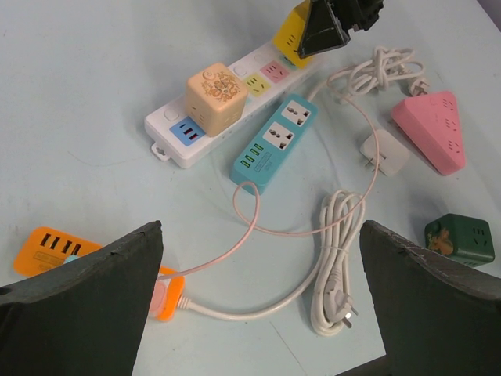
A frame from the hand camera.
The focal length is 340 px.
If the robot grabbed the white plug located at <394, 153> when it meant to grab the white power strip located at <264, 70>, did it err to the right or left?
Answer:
right
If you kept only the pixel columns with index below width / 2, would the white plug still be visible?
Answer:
no
